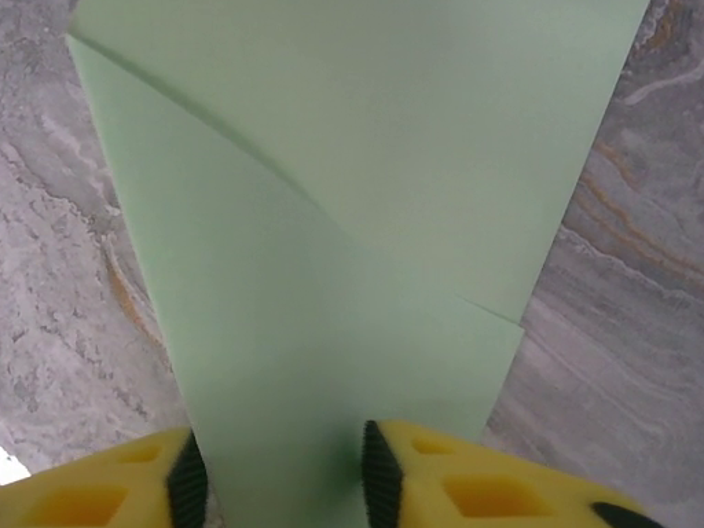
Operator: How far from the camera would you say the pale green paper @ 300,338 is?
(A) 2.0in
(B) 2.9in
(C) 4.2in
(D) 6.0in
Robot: C
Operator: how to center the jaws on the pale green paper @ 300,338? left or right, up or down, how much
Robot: right 0.1in, then up 0.4in
